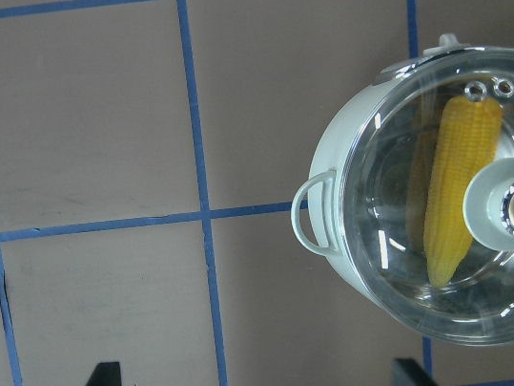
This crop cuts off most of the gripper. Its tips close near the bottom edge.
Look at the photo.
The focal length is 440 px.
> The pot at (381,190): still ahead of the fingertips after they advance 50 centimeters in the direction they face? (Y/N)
N
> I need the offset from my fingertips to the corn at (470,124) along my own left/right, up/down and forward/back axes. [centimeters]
right by 21.0 centimeters, up by 11.0 centimeters, forward by 24.0 centimeters
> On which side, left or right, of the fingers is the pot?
right
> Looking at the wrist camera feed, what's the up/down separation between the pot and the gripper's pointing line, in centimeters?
up by 4.8 centimeters
